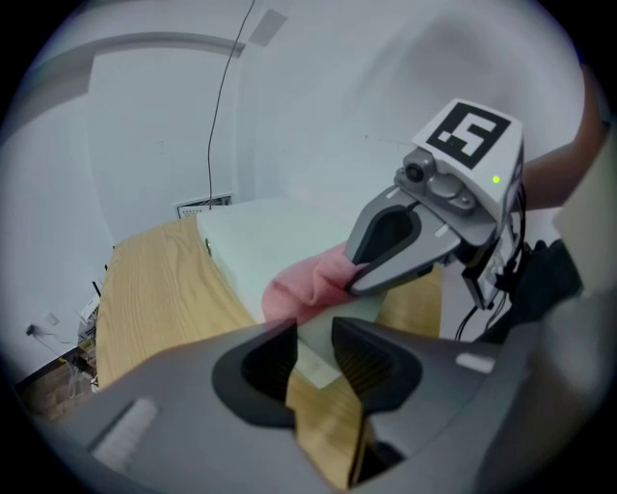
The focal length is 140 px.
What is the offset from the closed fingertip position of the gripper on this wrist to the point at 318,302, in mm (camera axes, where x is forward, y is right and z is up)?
(3, -1, 9)

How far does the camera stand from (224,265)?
17.0cm

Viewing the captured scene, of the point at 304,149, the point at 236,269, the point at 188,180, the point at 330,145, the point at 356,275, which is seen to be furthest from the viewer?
the point at 188,180

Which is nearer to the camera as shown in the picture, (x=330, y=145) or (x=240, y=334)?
(x=240, y=334)

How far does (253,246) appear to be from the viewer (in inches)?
7.13

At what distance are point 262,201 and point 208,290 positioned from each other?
0.740 feet

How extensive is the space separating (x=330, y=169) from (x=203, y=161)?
59.2 centimetres

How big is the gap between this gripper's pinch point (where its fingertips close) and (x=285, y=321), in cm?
2.8

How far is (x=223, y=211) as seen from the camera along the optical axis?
25.2 cm

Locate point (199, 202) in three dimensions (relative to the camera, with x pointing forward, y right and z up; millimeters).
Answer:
(606, -555, 225)

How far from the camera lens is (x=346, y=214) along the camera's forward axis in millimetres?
440

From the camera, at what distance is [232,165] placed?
63.4cm

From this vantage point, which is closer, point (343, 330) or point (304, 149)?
point (343, 330)

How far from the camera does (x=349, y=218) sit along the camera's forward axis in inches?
17.25

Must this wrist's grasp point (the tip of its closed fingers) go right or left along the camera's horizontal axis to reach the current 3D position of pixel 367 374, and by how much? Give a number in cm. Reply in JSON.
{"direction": "right", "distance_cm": 2.7}

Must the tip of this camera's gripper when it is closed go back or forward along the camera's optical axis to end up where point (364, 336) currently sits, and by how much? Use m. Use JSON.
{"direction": "back", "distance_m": 0.034}

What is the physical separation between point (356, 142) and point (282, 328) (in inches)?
17.31

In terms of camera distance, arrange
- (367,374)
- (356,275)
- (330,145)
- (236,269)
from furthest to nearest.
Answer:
(330,145) → (236,269) → (356,275) → (367,374)

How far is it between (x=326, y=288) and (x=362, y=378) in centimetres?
7.2

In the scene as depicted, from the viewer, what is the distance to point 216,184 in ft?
2.083

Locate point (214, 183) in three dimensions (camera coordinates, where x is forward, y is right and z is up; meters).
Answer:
(0.625, -0.484, 0.321)

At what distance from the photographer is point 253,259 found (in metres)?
0.163

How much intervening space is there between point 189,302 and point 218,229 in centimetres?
11.5

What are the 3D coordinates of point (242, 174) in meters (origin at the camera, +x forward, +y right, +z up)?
(0.684, -0.360, 0.387)

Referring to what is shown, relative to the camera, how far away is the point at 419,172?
0.306 feet

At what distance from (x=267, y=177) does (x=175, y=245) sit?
0.538 metres

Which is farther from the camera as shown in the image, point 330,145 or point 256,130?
point 256,130
